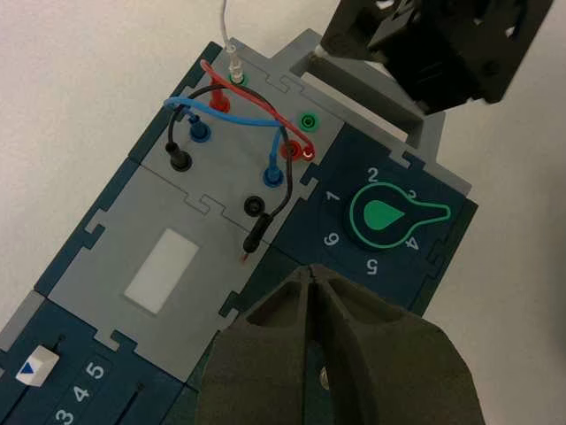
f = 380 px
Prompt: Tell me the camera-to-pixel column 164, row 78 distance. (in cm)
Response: 34.9

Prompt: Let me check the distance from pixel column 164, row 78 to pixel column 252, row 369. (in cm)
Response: 33.3

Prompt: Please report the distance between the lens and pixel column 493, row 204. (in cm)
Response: 35.8

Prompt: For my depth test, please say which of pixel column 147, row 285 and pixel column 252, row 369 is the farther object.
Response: pixel column 147, row 285

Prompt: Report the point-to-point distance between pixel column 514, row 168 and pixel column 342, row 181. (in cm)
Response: 21.1

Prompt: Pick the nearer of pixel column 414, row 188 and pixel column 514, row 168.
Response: pixel column 414, row 188

